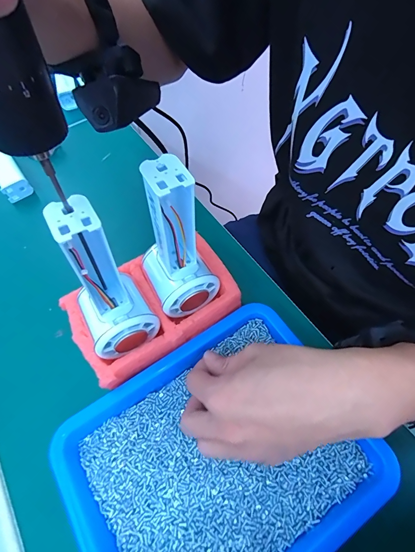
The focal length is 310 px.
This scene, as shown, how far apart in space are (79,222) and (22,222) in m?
0.301

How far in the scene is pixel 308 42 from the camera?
8.67 inches

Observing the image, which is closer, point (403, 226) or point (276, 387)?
point (276, 387)

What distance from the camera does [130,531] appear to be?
228 mm

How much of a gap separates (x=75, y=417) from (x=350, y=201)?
30.4 cm

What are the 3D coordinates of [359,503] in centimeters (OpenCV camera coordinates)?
(10.6, 15.9, 21.7)

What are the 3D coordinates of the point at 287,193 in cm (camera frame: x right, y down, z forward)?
(10.9, -11.2, 42.5)

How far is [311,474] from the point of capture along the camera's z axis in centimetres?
23.6

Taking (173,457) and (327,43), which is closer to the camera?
(327,43)

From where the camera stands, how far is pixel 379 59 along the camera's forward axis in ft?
0.666

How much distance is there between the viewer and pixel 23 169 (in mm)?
391

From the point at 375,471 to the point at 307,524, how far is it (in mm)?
63

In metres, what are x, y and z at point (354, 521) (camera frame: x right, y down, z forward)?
(0.100, 0.166, 0.210)

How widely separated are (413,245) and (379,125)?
0.103m

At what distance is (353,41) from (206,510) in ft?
1.134

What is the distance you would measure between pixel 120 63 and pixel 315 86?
5.65 inches

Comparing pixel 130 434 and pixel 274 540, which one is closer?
pixel 274 540

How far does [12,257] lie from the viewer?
1.290 ft

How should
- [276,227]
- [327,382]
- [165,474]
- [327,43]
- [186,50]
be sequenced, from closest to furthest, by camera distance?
[327,382] < [327,43] < [165,474] < [186,50] < [276,227]

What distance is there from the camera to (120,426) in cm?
26.1

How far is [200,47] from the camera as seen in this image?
0.269 metres

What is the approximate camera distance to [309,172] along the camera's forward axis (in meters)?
0.289

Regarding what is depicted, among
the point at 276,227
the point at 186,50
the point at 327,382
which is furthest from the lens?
the point at 276,227
